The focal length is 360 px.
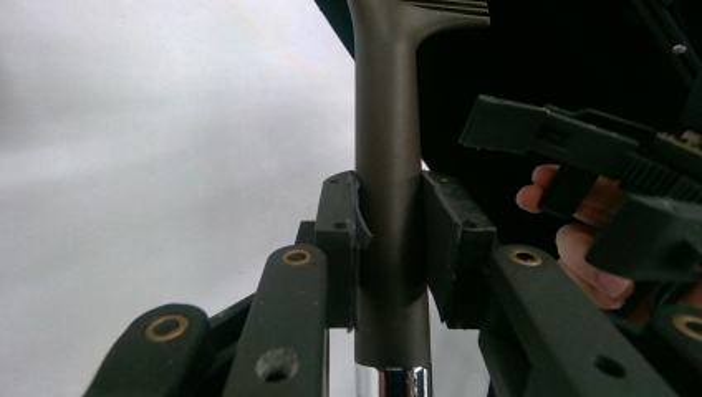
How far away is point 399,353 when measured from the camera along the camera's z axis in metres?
0.08

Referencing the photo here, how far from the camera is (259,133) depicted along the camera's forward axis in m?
0.23

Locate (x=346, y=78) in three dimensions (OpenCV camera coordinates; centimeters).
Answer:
(-0.4, -11.6, 34.7)

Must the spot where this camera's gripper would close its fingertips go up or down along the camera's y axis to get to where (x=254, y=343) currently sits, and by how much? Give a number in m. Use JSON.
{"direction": "down", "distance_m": 0.018}

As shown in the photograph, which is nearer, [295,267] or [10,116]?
[295,267]

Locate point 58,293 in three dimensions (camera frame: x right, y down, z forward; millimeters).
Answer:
(-97, 31, 118)

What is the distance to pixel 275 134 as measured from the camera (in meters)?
0.24

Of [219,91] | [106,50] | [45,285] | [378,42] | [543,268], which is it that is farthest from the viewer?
[219,91]

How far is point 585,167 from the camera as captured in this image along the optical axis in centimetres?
17.7

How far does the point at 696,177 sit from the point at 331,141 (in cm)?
20.9

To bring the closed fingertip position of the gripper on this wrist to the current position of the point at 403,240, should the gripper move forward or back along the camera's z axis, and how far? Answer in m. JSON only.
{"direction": "back", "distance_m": 0.024}

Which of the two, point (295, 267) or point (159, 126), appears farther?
point (159, 126)

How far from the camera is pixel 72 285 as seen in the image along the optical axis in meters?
0.12

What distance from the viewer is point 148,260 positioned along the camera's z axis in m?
0.14

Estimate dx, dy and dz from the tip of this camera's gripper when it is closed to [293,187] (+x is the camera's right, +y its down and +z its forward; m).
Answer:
(-0.046, -0.009, 0.114)

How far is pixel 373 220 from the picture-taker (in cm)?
8.9

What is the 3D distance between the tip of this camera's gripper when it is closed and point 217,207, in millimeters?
102

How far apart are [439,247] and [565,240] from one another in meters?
0.15

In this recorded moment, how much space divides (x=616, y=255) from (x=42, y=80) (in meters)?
0.22

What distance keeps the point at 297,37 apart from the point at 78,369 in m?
0.28

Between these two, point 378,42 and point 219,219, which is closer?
point 378,42

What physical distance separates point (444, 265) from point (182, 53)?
20.4 cm

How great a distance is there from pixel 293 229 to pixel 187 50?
0.12m

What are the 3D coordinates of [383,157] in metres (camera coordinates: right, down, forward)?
(0.008, -0.010, 0.087)

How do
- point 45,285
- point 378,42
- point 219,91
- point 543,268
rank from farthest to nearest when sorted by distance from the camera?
point 219,91 > point 45,285 > point 378,42 > point 543,268

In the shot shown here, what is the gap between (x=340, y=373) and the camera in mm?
186

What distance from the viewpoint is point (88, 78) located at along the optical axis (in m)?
0.16
